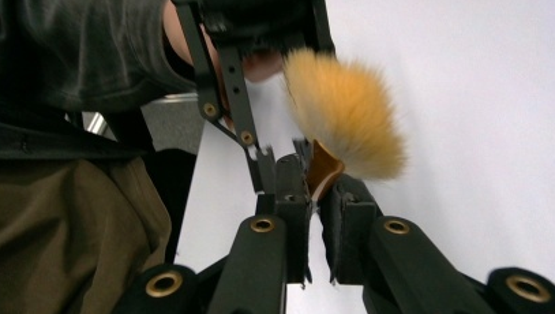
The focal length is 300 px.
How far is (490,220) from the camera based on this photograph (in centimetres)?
21.8

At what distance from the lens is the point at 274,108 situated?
12.50 inches

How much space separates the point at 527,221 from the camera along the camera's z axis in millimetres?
213

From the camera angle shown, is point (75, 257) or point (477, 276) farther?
point (75, 257)

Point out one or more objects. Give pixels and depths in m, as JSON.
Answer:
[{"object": "brush", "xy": [344, 115], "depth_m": 0.080}]

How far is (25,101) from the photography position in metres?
0.35

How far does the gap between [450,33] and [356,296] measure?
1.050 ft

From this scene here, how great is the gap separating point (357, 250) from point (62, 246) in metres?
0.34

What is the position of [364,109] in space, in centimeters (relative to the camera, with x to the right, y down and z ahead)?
(2.4, -1.3, 8.0)

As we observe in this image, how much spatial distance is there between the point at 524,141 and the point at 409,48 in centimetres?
15.6

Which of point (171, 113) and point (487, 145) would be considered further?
point (171, 113)

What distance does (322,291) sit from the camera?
0.682ft

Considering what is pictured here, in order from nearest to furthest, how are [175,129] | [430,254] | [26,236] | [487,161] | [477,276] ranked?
[430,254]
[477,276]
[487,161]
[26,236]
[175,129]

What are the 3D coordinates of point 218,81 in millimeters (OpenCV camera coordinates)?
(-32, -41, 162)

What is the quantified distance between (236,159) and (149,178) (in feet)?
0.52

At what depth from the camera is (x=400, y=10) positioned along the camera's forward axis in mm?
385

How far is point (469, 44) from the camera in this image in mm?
331

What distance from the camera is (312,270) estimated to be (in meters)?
0.22
